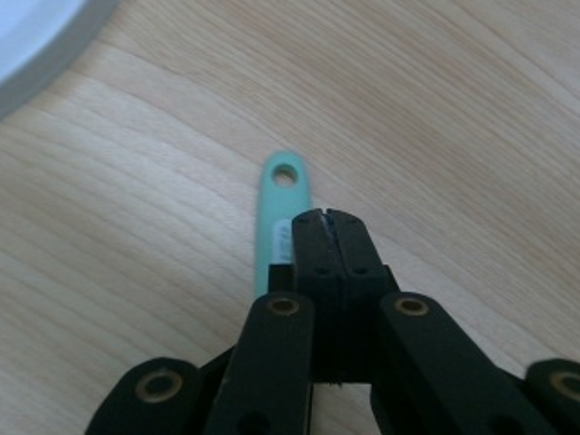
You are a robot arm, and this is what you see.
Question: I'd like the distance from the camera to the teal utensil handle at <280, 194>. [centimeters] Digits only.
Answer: 11.6

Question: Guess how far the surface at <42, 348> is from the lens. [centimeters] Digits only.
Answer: 11.1

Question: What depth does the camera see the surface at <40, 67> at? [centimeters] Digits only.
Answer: 12.2

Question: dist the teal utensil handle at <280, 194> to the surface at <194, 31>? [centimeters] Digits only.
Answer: 6.8

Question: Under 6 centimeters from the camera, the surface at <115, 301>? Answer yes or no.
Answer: no

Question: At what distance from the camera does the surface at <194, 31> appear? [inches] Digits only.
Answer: 5.3

